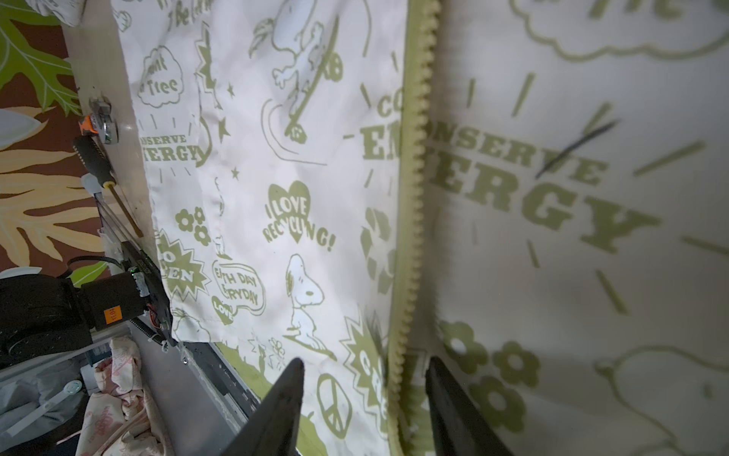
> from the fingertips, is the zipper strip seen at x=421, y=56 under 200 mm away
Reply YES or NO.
YES
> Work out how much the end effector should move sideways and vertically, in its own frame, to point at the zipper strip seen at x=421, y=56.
16 mm to the right, 96 mm up
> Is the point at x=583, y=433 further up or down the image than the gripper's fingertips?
down
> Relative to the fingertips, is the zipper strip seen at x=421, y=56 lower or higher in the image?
higher
